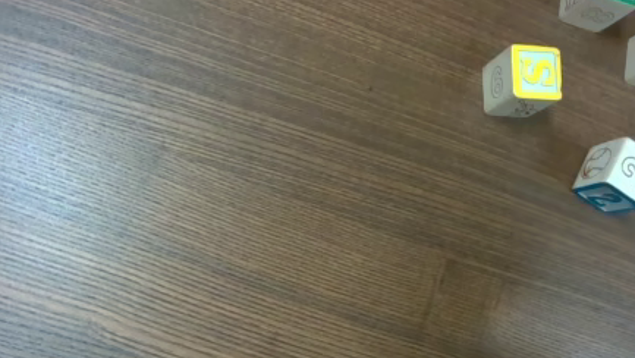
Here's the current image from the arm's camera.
To fit around the yellow-faced cube near <522, 72>, the fingers should spread 0.04 meters.
